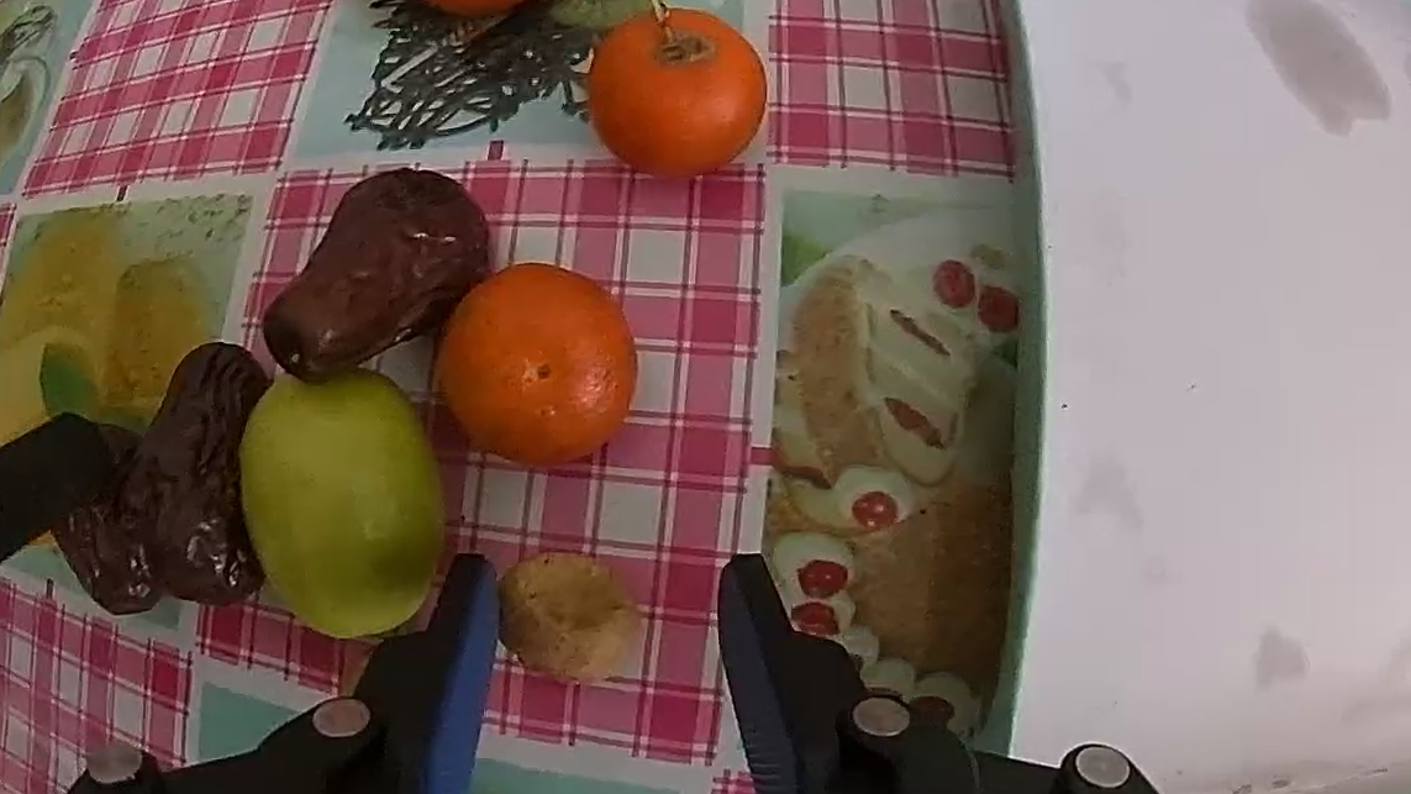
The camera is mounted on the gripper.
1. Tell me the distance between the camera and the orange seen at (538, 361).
5.0 inches.
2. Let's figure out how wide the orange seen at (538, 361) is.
1.4 inches.
